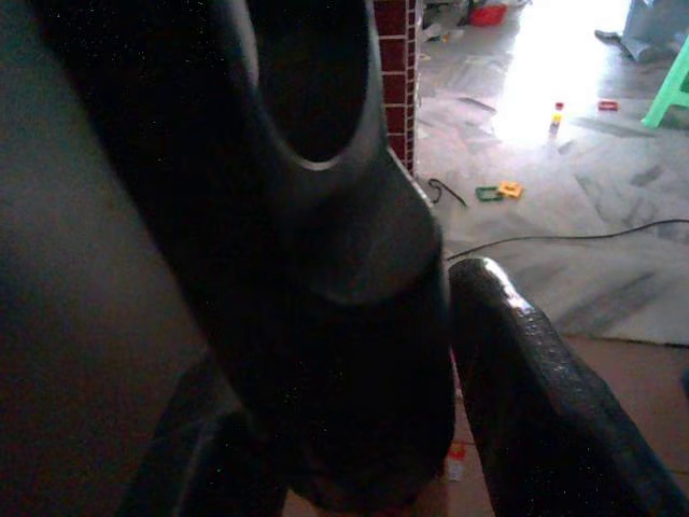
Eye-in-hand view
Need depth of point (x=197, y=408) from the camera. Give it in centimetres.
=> 6.4 centimetres
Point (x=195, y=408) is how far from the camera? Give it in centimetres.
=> 6.4 centimetres
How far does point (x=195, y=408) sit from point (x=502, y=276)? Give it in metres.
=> 0.059 metres
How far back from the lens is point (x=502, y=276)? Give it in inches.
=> 3.3 inches
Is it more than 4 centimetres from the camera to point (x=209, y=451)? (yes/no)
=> yes
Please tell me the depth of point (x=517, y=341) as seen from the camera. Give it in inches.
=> 2.6 inches
